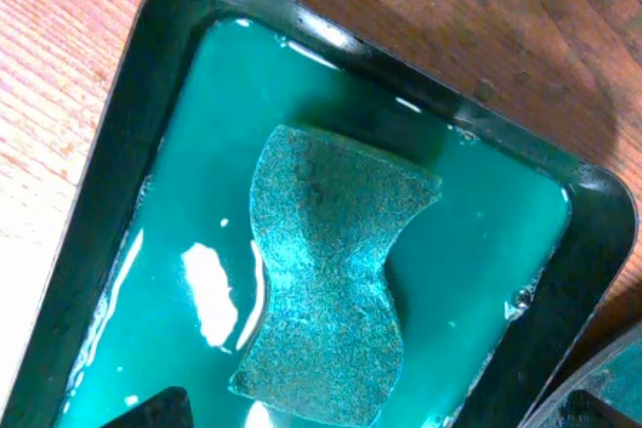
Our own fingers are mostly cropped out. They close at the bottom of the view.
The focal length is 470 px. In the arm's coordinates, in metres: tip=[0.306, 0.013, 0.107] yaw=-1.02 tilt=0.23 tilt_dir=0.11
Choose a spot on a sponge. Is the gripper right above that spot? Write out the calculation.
Sponge: pixel (331, 271)
Where the gripper would land: (351, 276)
Error right in the image: about -0.008 m
Error up in the image: about 0.002 m
Image right, in the arm's axes = (cos(yaw), sin(yaw)) = (cos(-1.02), sin(-1.02)) = (0.523, -0.852)
Image up, in the arm's axes = (-sin(yaw), cos(yaw)) = (0.852, 0.523)
Move = error right * image right + error up * image up = -0.008 * (0.523, -0.852) + 0.002 * (0.852, 0.523) = (-0.002, 0.008) m
Target = tip + move = (0.306, 0.013) + (-0.002, 0.008) = (0.304, 0.021) m
Distance to move = sqrt((-0.002)^2 + 0.008^2) = 0.008 m
Lined up (within 0.02 m)? 0.008 < 0.02, so yes
